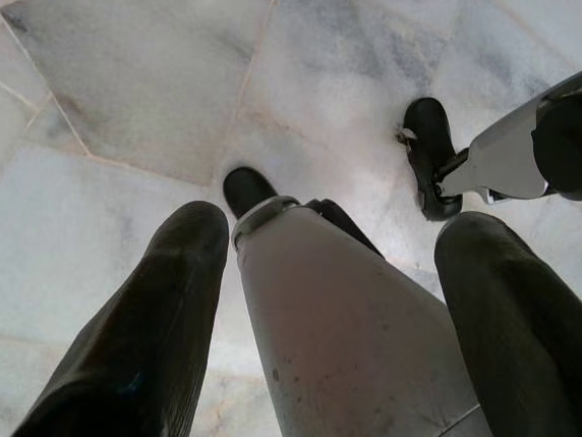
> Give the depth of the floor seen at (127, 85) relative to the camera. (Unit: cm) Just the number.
57.7
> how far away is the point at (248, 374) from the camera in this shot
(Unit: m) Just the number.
0.683
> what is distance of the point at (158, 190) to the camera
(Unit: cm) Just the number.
60.8
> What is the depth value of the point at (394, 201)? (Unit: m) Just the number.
0.662
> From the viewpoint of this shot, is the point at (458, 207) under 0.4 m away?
Nope
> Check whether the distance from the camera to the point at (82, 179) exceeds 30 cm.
Yep
